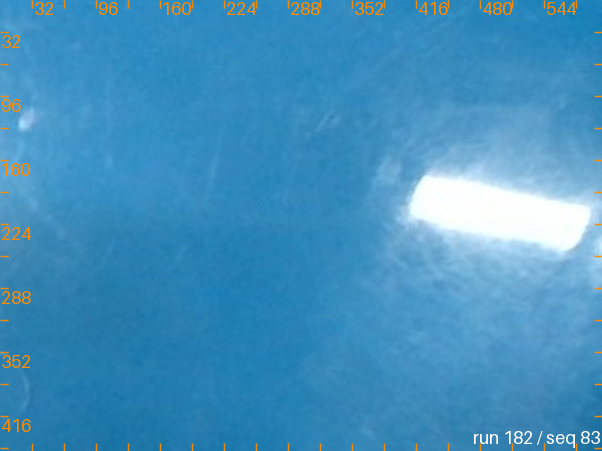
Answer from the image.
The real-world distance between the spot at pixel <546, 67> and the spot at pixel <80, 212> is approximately 84 mm.
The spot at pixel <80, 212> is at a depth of 157 mm.
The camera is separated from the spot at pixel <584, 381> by 161 mm.
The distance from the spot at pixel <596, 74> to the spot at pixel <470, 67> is 21 mm.
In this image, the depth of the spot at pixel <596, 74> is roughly 163 mm.
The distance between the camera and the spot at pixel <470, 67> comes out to 162 mm.
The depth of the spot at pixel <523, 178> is 162 mm.
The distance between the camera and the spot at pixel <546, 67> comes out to 163 mm.
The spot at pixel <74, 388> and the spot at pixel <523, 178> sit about 87 mm from each other.
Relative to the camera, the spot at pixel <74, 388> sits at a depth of 156 mm.
